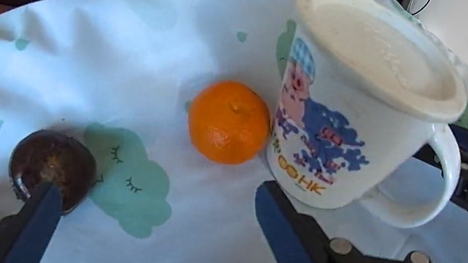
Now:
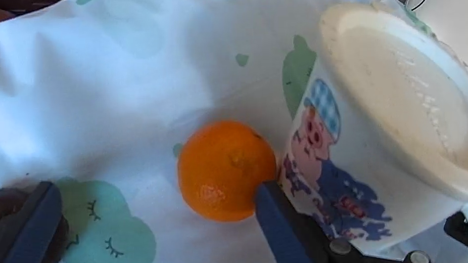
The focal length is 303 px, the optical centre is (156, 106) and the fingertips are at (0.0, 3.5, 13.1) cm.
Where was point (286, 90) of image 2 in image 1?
[279, 63]
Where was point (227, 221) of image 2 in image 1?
[231, 164]
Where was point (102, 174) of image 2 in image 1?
[125, 122]
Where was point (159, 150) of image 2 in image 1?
[174, 105]
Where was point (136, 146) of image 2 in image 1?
[154, 101]
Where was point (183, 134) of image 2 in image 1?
[193, 93]
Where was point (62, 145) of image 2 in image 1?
[92, 97]
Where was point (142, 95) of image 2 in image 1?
[160, 60]
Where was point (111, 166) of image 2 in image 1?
[133, 116]
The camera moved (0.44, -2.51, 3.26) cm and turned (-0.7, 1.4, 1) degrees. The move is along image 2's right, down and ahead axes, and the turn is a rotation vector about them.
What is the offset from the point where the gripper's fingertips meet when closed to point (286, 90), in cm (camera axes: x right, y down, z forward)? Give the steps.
In image 1: (279, 63)
Lens distortion: too large to triangulate
Estimated depth ≈ 17.5 cm
Right of the camera ≈ 8.0 cm
Down from the camera ≈ -1.0 cm
From the fingertips = (right, down, depth) - fingertips = (8.0, -1.0, 17.5) - (0.0, 3.5, 13.1) = (8.0, -4.5, 4.4) cm
Between the fingers? no
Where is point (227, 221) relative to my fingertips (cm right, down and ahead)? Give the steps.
In image 1: (231, 164)
Lens distortion: too large to triangulate
Estimated depth ≈ 12.9 cm
Right of the camera ≈ 3.3 cm
Down from the camera ≈ 5.3 cm
From the fingertips = (right, down, depth) - fingertips = (3.3, 5.3, 12.9) - (0.0, 3.5, 13.1) = (3.3, 1.8, -0.2) cm
Between the fingers? maybe
